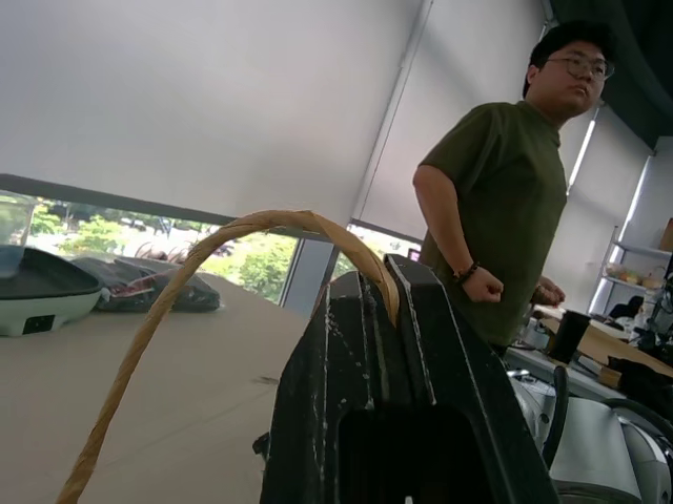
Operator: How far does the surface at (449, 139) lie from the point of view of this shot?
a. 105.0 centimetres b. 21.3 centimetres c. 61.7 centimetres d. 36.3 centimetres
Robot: a
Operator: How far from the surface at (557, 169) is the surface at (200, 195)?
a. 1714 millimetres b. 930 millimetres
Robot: b
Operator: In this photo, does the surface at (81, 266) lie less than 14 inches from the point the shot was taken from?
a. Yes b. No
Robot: b
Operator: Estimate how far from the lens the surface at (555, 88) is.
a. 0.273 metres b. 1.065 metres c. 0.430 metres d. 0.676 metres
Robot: b
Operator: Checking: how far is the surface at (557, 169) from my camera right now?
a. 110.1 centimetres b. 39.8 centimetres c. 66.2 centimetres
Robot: a
